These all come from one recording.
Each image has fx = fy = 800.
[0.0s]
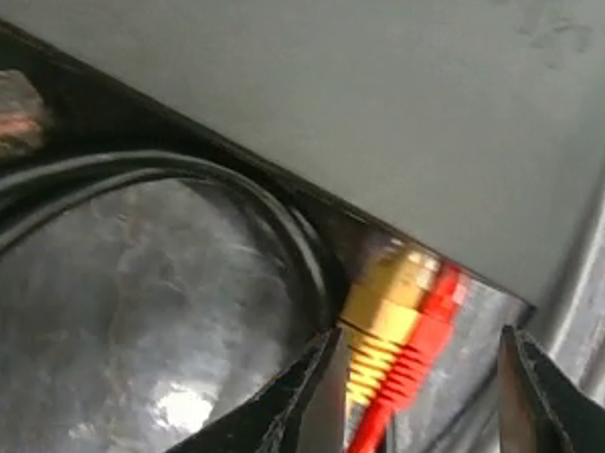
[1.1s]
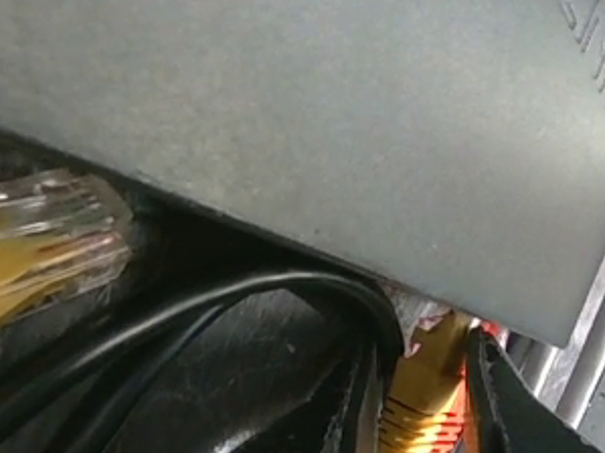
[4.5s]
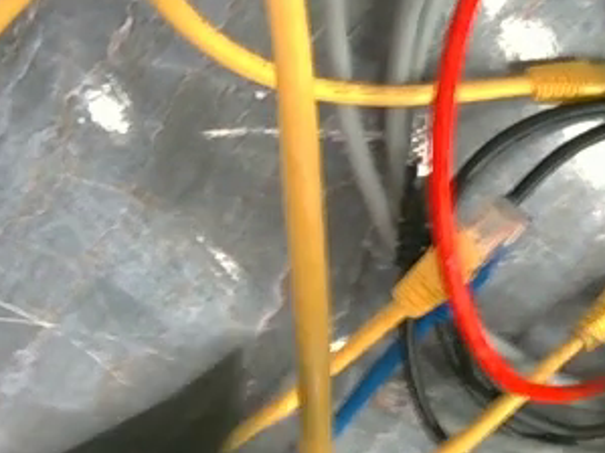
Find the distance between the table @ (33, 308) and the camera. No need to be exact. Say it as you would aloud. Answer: ten inches
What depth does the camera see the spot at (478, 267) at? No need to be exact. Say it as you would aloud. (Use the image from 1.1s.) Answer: five inches
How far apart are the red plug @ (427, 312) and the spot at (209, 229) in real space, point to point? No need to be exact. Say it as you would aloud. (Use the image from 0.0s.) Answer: two inches
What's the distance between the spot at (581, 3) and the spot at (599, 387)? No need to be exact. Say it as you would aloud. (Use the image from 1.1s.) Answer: ten inches
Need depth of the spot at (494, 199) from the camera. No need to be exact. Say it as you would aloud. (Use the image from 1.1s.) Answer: four inches
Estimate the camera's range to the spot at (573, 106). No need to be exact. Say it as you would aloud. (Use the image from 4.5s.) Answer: nine inches
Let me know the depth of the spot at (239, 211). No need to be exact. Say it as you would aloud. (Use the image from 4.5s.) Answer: ten inches
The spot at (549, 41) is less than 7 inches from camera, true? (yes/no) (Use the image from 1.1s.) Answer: yes
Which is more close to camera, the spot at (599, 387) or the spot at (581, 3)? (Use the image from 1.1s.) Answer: the spot at (581, 3)
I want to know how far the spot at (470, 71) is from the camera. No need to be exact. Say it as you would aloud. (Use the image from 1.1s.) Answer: four inches
